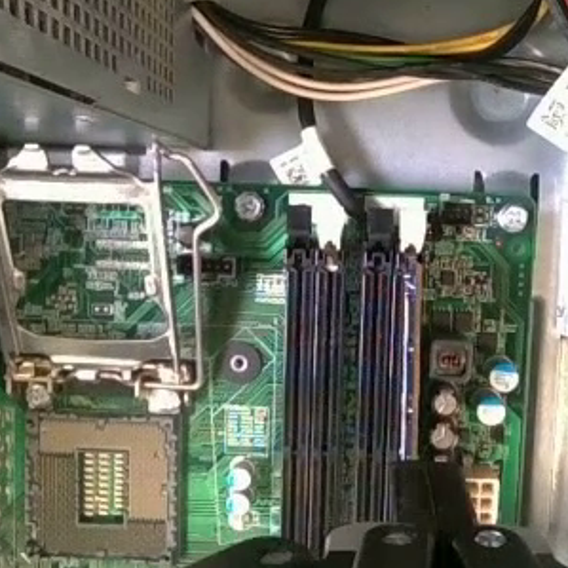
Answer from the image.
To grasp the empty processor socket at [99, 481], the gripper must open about 40 mm.
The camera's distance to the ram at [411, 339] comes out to 198 mm.
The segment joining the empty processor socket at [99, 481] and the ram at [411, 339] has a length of 98 mm.
